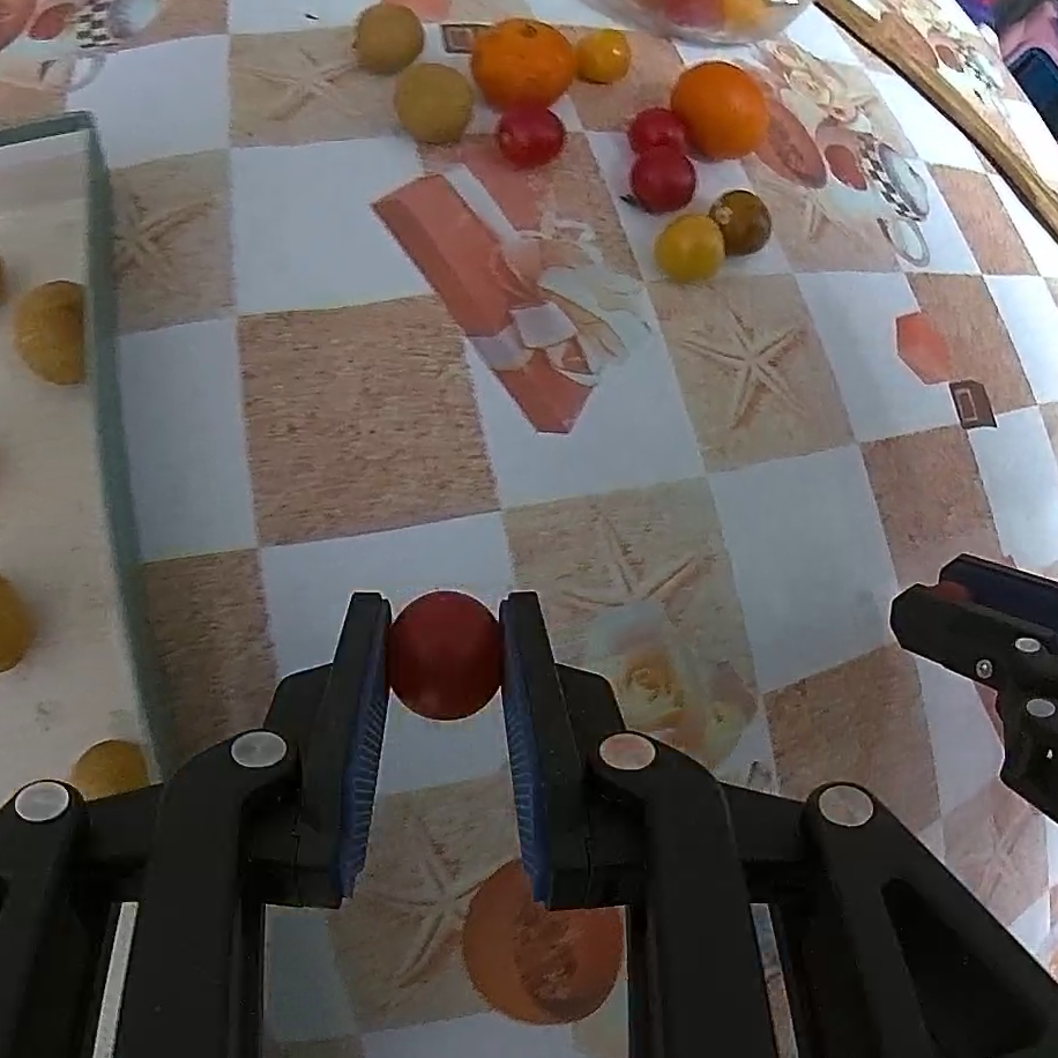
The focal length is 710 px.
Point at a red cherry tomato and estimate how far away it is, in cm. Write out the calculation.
Pixel: (442, 671)
Endpoints: (445, 590), (445, 721)
Size in pixels = 721 - 590 = 131 px
Real size ≈ 2.2 cm
Depth = focal length * real size / size in pixels = 710 * 2.2 / 131 = 11.9 cm
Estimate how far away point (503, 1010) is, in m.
0.136
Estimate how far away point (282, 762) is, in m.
0.075
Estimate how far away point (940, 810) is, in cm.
16.7
